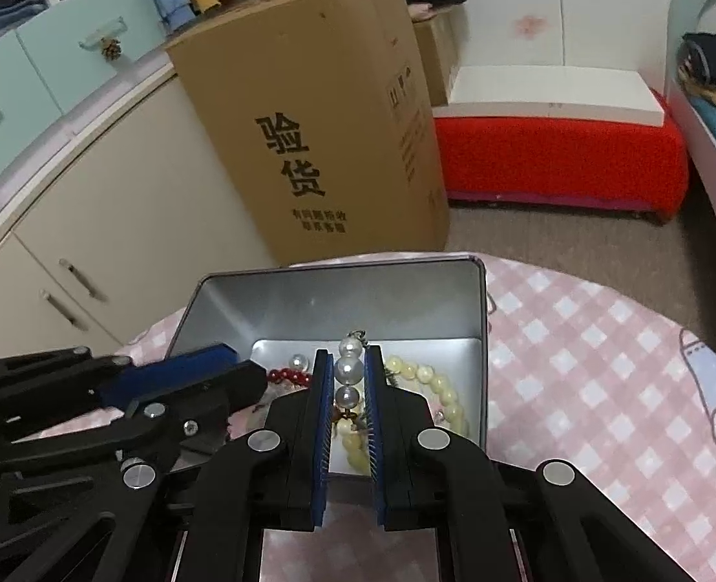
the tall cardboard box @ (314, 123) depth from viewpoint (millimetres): 748
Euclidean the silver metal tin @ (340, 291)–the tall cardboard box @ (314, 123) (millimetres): 650
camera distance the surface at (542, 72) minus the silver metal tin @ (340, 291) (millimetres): 852
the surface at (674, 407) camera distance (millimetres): 152
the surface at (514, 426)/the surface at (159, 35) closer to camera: surface at (514, 426)
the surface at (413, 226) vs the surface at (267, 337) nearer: surface at (267, 337)
